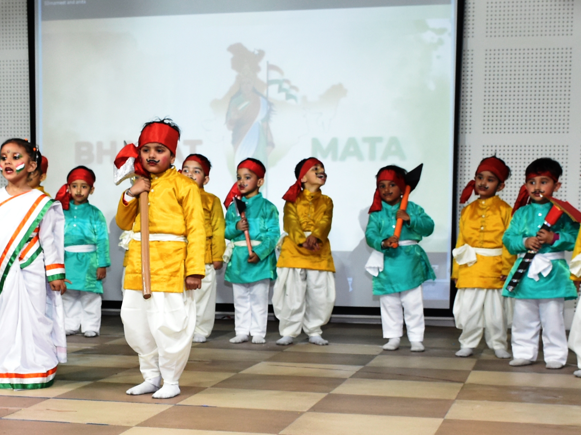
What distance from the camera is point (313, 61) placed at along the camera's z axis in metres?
8.23

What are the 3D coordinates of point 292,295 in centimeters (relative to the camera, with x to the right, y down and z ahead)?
(1, 56, 705)

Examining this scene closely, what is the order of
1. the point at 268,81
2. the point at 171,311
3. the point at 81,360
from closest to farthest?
the point at 171,311 < the point at 81,360 < the point at 268,81

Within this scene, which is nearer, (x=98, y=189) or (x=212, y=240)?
(x=212, y=240)

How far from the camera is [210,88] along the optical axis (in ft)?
27.2

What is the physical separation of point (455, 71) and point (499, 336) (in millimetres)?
2526

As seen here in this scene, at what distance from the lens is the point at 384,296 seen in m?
6.86

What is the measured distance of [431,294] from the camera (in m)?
8.27

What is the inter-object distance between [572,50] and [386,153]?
1.65m

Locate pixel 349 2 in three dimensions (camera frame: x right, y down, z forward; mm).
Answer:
(477, -1796, 8232)

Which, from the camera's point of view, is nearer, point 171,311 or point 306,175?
point 171,311

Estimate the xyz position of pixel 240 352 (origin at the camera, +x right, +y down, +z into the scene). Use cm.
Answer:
(-33, 90, 645)

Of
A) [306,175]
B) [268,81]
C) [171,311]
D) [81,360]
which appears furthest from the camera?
[268,81]

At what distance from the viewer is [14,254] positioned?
4.77 metres

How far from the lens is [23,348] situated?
4.79 metres

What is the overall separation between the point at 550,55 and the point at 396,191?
2.14 meters

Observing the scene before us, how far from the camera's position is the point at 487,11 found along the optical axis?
816 cm

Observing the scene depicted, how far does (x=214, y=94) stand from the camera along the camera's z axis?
8310mm

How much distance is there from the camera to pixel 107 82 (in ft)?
27.6

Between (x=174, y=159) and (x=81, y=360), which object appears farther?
(x=81, y=360)

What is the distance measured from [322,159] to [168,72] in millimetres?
1526

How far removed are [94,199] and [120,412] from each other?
444 centimetres

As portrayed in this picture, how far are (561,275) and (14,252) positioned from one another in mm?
3266
